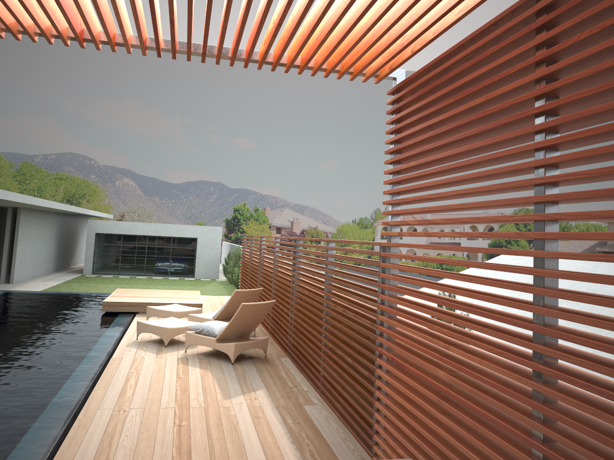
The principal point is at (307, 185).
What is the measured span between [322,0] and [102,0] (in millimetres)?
1392

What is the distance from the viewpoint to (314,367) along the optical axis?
6368 millimetres

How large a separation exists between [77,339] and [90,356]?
1.20 metres

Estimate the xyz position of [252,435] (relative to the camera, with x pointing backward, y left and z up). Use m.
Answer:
(-4.62, 0.47, -2.18)

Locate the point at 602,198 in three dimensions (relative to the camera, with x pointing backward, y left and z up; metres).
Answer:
(-2.17, -1.21, -0.05)

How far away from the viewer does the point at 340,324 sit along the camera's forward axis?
17.7ft

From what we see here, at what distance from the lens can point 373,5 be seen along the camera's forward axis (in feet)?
10.7

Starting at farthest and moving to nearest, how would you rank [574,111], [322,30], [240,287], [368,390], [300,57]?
[240,287]
[368,390]
[300,57]
[322,30]
[574,111]

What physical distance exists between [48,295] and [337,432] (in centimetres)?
1065

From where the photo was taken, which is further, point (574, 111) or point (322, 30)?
point (322, 30)

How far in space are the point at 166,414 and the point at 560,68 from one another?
4534mm

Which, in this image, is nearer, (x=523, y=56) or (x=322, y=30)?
(x=523, y=56)

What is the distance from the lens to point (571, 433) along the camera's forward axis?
2267 millimetres

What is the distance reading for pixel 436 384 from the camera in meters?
3.30

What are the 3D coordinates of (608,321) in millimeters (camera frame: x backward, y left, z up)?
(-2022, -1152, -521)

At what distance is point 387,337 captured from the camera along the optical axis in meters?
4.23

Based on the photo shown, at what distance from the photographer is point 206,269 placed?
92.3 feet

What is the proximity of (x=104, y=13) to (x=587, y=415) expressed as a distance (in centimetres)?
346

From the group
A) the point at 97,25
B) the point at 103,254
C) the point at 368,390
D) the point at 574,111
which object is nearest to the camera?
the point at 574,111

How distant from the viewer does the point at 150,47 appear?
13.1ft

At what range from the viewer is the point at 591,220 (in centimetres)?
229

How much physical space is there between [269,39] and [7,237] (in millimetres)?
20725
